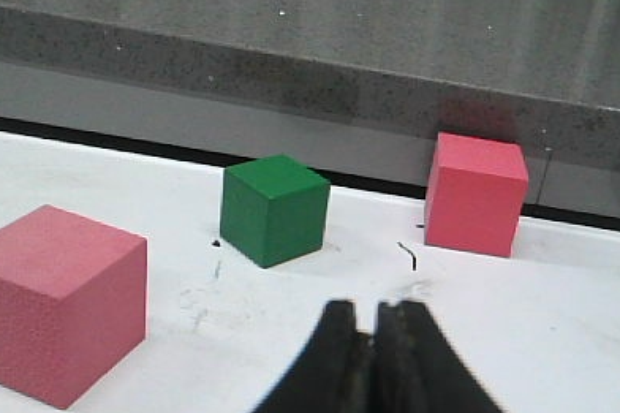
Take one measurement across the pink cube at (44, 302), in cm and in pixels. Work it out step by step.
Physical span ~ 8.2 cm
Opposite edges: (14, 389), (75, 214)
Span in pixels = sqrt((75 - 14)**2 + (389 - 214)**2) = 185 px
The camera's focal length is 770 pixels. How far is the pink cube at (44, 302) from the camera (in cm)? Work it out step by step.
Depth = focal length * physical span / span in pixels = 770 * 8.2 / 185 = 34.1 cm
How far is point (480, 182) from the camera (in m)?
0.501
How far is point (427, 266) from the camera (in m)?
0.499
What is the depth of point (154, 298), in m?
0.427
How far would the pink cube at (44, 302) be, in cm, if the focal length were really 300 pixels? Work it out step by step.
Depth = focal length * physical span / span in pixels = 300 * 8.2 / 185 = 13.3 cm
